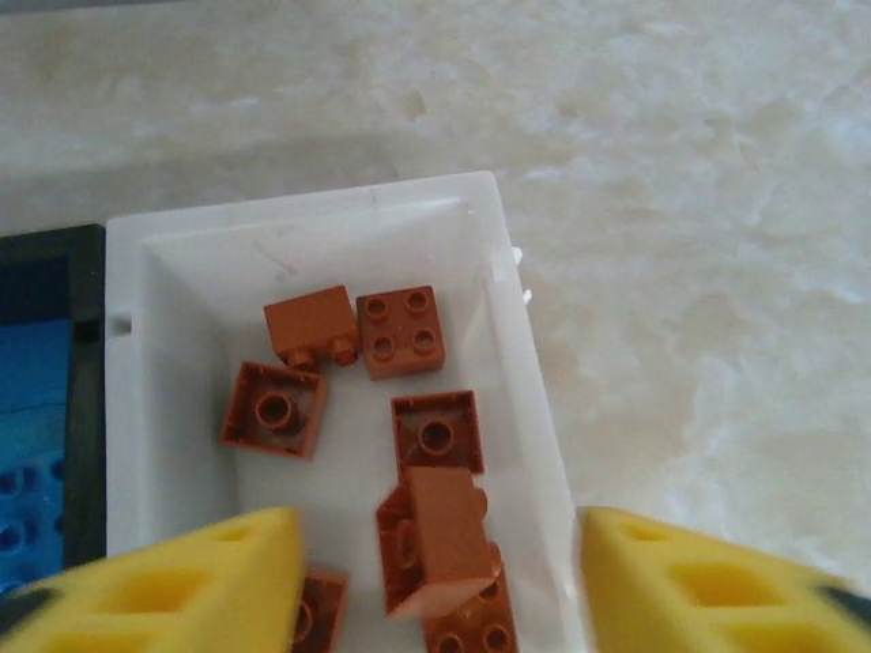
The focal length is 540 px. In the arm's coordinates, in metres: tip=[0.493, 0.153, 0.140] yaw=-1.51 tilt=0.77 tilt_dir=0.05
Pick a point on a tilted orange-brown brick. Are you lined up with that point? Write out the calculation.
Tilted orange-brown brick: pixel (442, 538)
Going straight down, the gripper lands at: (437, 530)
Error right in the image ≈ 0.001 m
Error up in the image ≈ -0.002 m
Image right, in the arm's axes = (cos(yaw), sin(yaw)) = (cos(-1.51), sin(-1.51)) = (0.061, -0.998)
Image up, in the arm's axes = (-sin(yaw), cos(yaw)) = (0.998, 0.061)
Move = error right * image right + error up * image up = 0.001 * (0.061, -0.998) + (-0.002) * (0.998, 0.061) = (-0.002, -0.001) m
Target = tip + move = (0.493, 0.153) + (-0.002, -0.001) = (0.491, 0.152) m
Length of the move = sqrt((-0.002)^2 + (-0.001)^2) = 0.002 m
Lined up (within 0.02 m)? 0.002 < 0.02, so yes
